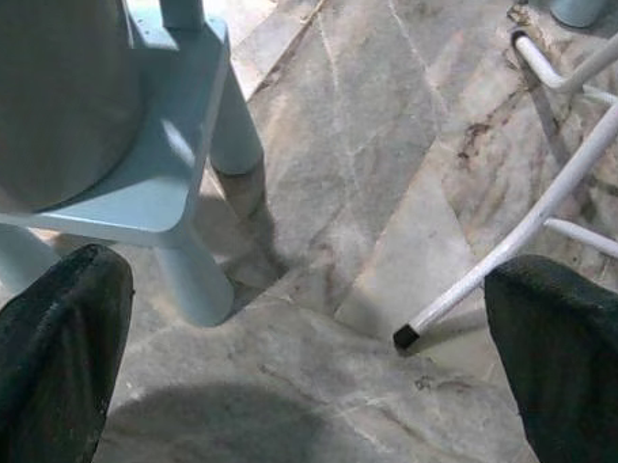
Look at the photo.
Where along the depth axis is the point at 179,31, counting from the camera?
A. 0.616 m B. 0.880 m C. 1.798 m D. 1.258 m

A. 0.616 m

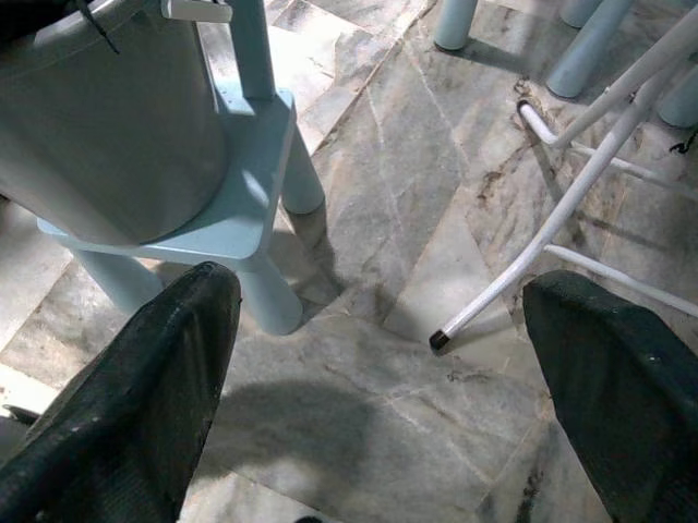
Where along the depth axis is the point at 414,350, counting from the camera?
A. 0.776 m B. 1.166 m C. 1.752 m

A. 0.776 m

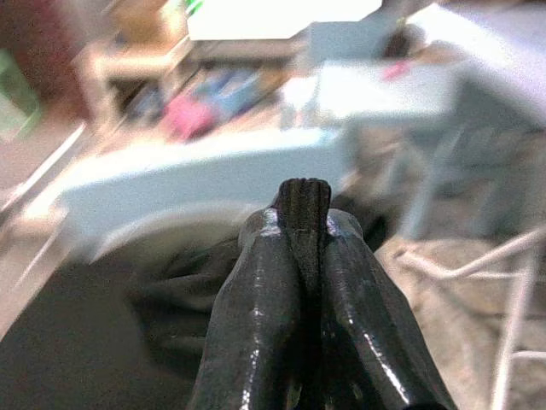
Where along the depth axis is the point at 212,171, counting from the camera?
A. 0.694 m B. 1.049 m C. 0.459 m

C. 0.459 m

